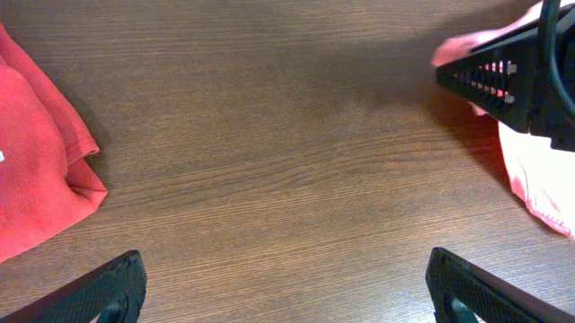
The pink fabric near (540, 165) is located 0.401 metres from the end effector's fingertips.
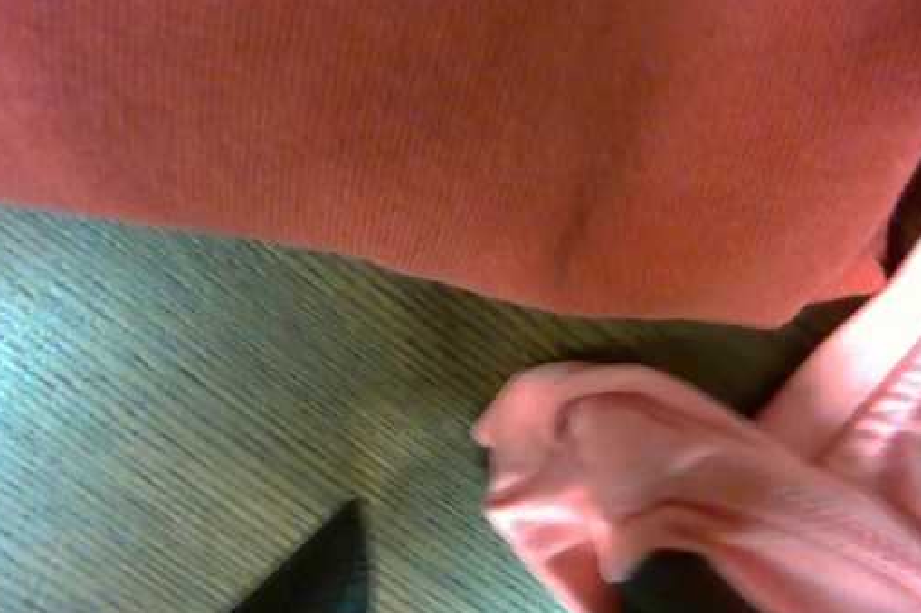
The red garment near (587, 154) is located 0.062 metres from the end effector's fingertips.
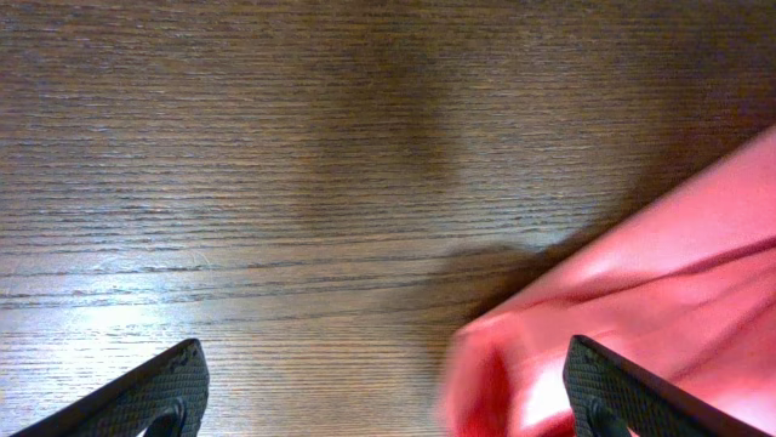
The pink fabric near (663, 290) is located 0.106 metres from the end effector's fingertips.
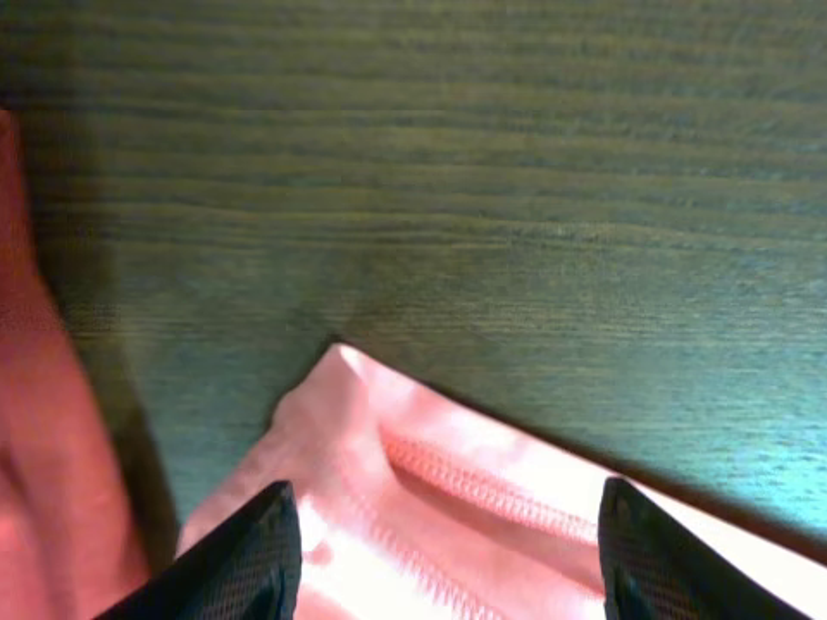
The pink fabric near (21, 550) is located 0.101 metres from the end effector's fingertips.
